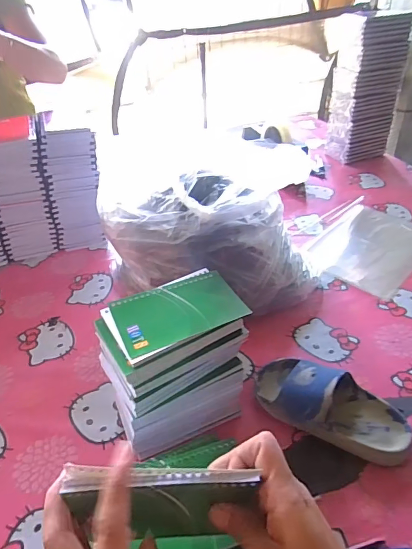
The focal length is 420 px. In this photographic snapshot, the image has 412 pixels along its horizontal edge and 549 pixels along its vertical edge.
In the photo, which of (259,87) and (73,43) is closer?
(73,43)

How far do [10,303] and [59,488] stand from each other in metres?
0.47

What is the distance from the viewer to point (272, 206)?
604mm

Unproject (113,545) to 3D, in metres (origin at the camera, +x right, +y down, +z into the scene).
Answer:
(-0.053, 0.154, 0.249)

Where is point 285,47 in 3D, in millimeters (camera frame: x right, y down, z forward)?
(366, -1039, 1842)

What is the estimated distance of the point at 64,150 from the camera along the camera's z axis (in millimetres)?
696

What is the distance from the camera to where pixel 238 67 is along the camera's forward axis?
71.50 inches

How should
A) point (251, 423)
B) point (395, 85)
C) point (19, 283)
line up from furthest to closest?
point (395, 85) > point (19, 283) > point (251, 423)

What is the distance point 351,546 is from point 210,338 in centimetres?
23.1

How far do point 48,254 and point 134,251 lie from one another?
27.5 centimetres

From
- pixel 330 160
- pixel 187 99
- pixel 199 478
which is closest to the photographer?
pixel 199 478

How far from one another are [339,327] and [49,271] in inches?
19.84

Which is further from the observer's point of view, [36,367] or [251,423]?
[36,367]

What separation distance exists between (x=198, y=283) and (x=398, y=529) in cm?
30.5

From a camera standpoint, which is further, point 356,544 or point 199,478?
point 356,544

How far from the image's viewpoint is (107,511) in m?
0.26

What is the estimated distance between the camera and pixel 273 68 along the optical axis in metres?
1.87

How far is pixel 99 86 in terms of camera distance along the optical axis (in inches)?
62.70

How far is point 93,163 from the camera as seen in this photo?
0.72 metres

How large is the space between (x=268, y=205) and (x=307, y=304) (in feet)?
0.58

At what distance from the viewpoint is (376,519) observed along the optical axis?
1.408ft

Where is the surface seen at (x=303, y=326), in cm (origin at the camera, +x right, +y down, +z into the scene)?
(14.5, 7.6, 63.3)

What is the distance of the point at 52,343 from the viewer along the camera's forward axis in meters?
0.61
